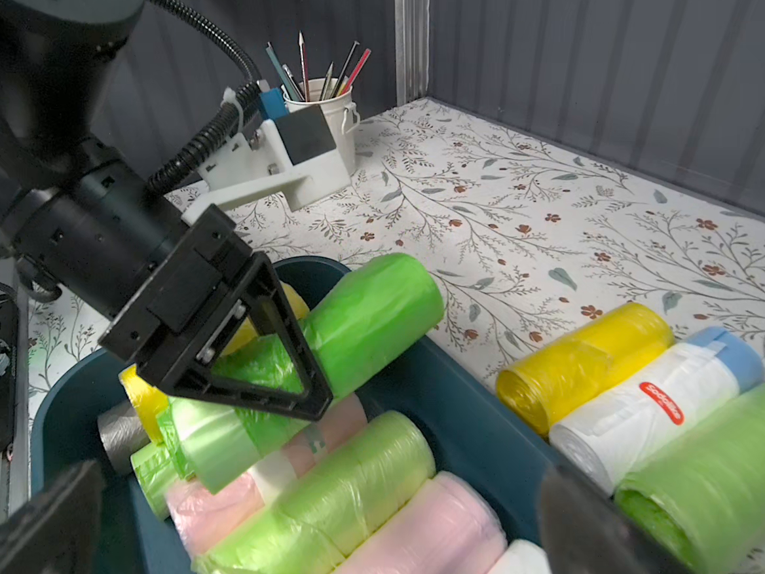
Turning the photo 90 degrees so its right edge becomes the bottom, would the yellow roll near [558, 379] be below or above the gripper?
below
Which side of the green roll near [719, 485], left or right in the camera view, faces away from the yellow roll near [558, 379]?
right
